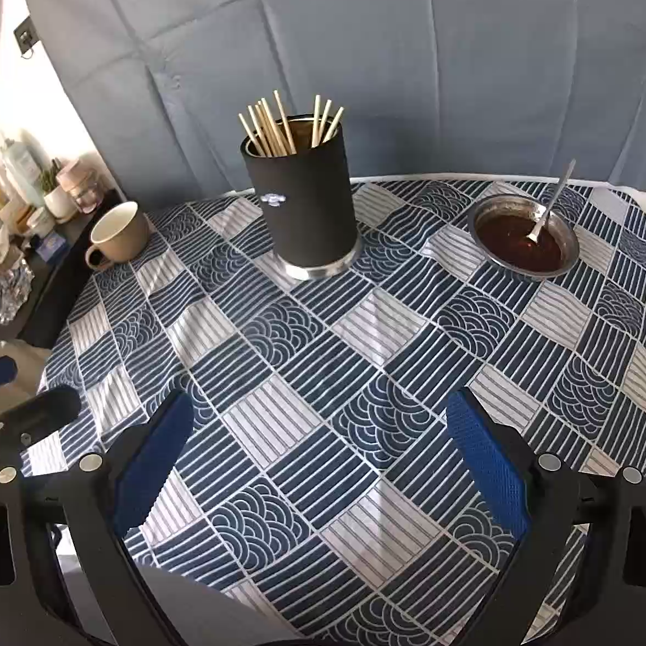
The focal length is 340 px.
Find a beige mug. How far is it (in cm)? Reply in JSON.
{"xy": [119, 234], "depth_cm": 45.9}
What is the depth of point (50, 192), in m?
0.50
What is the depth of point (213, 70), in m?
0.38
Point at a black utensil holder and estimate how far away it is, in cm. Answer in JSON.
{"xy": [304, 204], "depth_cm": 32.9}
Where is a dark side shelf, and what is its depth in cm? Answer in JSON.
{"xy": [47, 305], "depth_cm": 41.8}
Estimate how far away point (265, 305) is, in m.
0.39
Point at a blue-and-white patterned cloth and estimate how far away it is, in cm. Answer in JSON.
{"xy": [399, 347], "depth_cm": 32.9}
